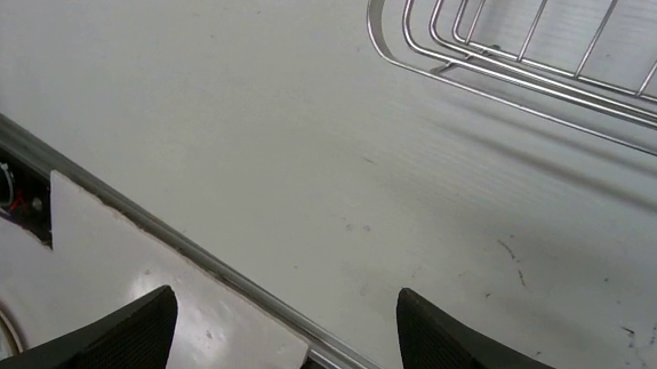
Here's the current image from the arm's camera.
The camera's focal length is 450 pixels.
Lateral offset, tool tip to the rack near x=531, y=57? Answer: right by 138 mm
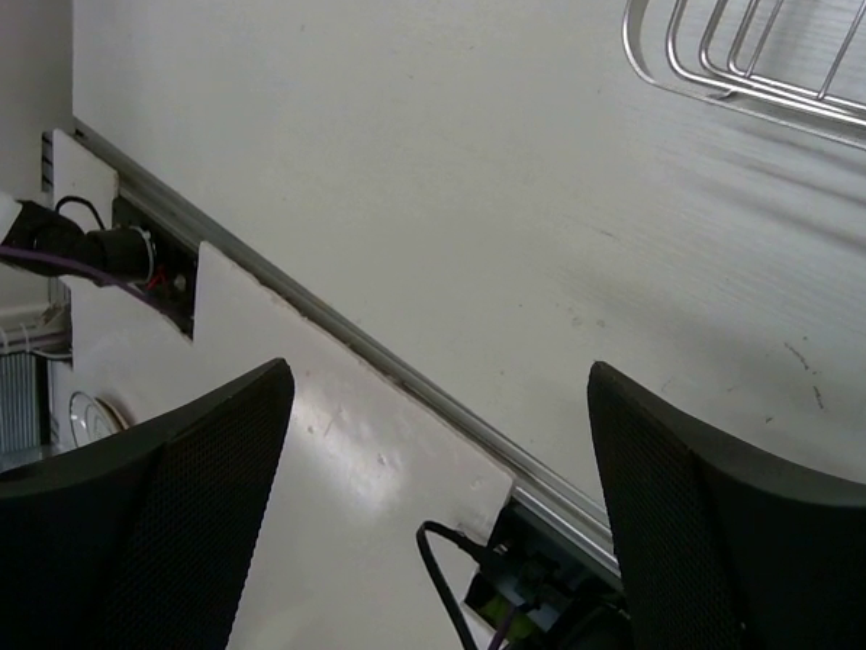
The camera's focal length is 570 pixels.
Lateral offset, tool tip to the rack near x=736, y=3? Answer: right by 133 mm
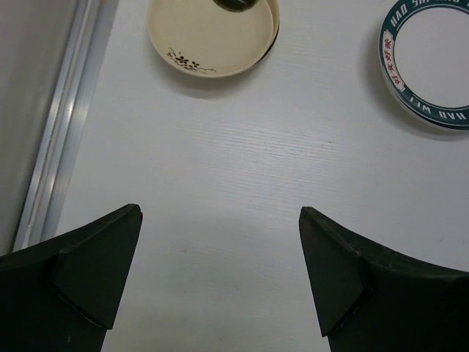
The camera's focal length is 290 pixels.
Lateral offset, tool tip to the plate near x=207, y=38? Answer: left by 24 mm
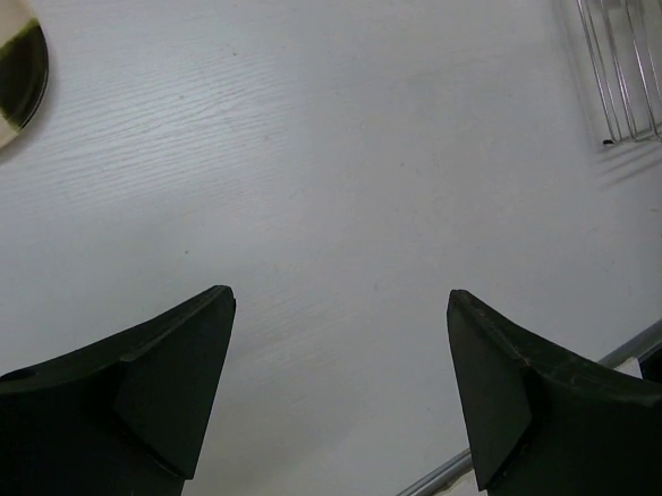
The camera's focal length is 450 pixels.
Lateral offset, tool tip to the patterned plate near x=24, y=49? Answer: left by 229 mm
